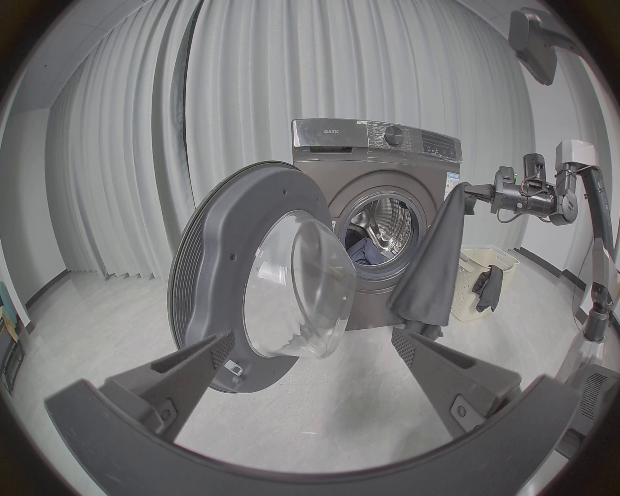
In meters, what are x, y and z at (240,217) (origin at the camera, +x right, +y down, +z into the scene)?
(-0.076, -0.033, 0.176)

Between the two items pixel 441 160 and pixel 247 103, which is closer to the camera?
pixel 441 160

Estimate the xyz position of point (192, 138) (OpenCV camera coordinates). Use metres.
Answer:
(-0.663, -0.625, 0.732)

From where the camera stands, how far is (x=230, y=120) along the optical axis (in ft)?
2.51

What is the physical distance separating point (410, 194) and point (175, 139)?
1217 millimetres

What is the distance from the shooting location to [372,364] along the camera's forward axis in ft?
1.84

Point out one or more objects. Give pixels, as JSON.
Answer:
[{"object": "basket", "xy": [481, 259]}]

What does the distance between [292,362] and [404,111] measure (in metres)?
1.38

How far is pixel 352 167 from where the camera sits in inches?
17.63

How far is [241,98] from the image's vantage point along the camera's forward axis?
0.72 metres

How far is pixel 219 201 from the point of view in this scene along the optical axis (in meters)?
0.17

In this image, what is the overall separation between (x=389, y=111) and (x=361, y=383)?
1417 millimetres

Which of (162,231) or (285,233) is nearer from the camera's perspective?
(285,233)

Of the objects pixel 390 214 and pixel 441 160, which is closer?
pixel 441 160

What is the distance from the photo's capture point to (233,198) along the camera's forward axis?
171 millimetres

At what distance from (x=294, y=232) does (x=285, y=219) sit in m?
0.03

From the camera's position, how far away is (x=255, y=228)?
7.91 inches

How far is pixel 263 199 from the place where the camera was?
0.20 metres
